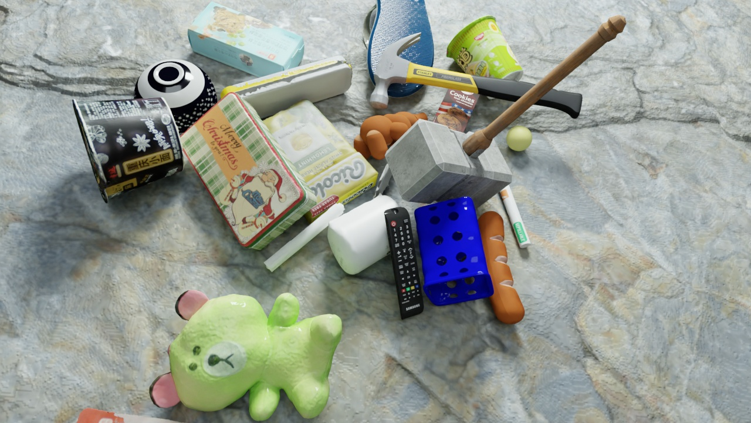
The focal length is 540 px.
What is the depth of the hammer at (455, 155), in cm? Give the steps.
Edge pixels: (426, 202), (619, 15)
True span across the view ≈ 33.7 cm
Apparent span = sqrt((619 - 426)^2 + (202 - 15)^2) = 269 px
Depth = focal length * true span / apparent span = 540 * 33.7 / 269 = 67.7 cm
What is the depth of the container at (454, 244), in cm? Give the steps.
Edge pixels: (439, 202), (461, 302)
True span across the view ≈ 13.6 cm
Apparent span = sqrt((461 - 439)^2 + (302 - 202)^2) = 102 px
Depth = focal length * true span / apparent span = 540 * 13.6 / 102 = 72.0 cm
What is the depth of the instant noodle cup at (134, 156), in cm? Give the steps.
Edge pixels: (75, 99), (107, 201)
True span across the view ≈ 14.4 cm
Apparent span = sqrt((107 - 75)^2 + (201 - 99)^2) = 107 px
Depth = focal length * true span / apparent span = 540 * 14.4 / 107 = 72.7 cm
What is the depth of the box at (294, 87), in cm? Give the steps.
Edge pixels: (221, 98), (348, 63)
True span across the view ≈ 20.3 cm
Apparent span = sqrt((348 - 221)^2 + (98 - 63)^2) = 132 px
Depth = focal length * true span / apparent span = 540 * 20.3 / 132 = 83.0 cm
